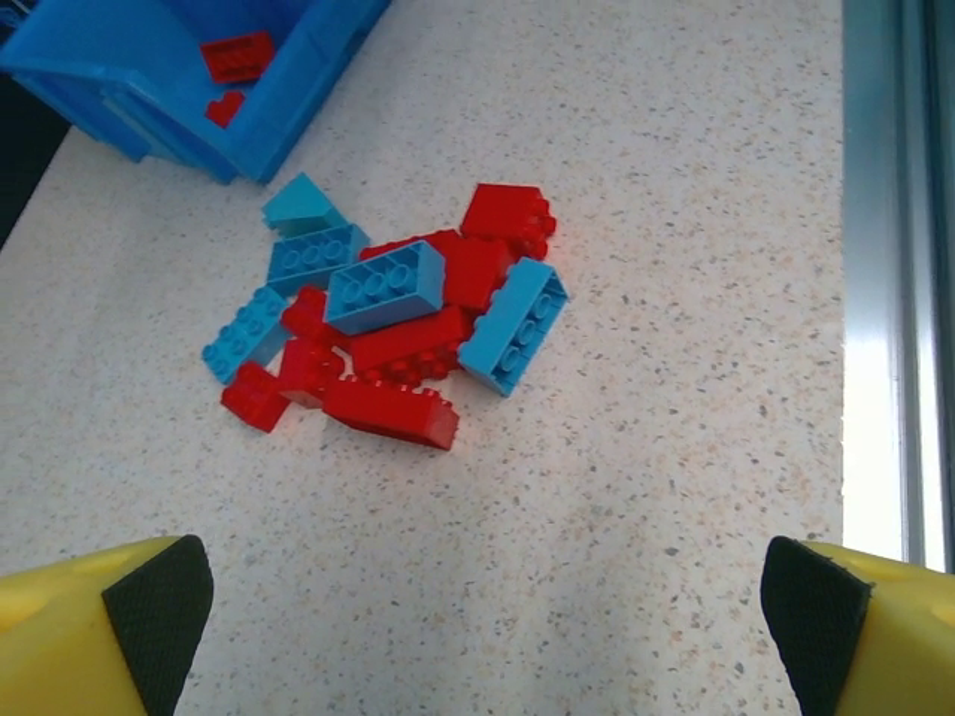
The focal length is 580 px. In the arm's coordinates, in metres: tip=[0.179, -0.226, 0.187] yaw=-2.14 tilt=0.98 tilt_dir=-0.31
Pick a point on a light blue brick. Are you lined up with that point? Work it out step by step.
Light blue brick: at (254, 336)
Going straight down, the gripper lands at: (635, 615)
Gap right in the image: about -0.212 m
Gap up in the image: about 0.159 m
Image right, in the arm's axes = (cos(yaw), sin(yaw)) = (cos(-2.14), sin(-2.14)) = (-0.539, -0.842)
Image up, in the arm's axes = (-sin(yaw), cos(yaw)) = (0.842, -0.539)
Move = gap right * image right + gap up * image up = -0.212 * (-0.539, -0.842) + 0.159 * (0.842, -0.539) = (0.248, 0.093) m
Goal = tip + move = (0.179, -0.226) + (0.248, 0.093) = (0.427, -0.133) m
Length of the move = sqrt(0.248^2 + 0.093^2) = 0.265 m
Lined up (within 0.02 m)? 0.265 >= 0.02, so no
